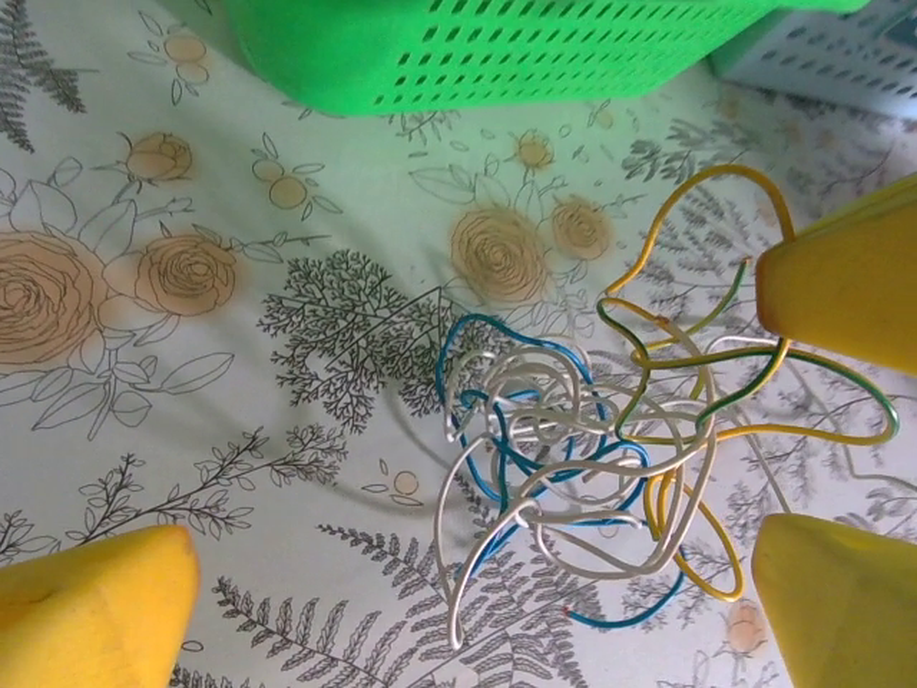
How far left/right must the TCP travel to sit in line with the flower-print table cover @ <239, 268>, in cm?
left 7.1
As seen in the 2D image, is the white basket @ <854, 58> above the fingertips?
yes
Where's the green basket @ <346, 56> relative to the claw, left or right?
left
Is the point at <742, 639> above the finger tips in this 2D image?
no
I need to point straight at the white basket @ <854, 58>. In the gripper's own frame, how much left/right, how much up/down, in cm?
right 20.4, up 8.1
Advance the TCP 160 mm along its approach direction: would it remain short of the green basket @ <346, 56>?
no
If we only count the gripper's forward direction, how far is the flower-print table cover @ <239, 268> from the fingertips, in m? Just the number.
0.094
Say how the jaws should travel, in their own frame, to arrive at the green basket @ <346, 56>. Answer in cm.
left 3.6, up 7.7, forward 11.2
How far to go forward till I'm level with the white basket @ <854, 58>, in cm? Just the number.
26.0
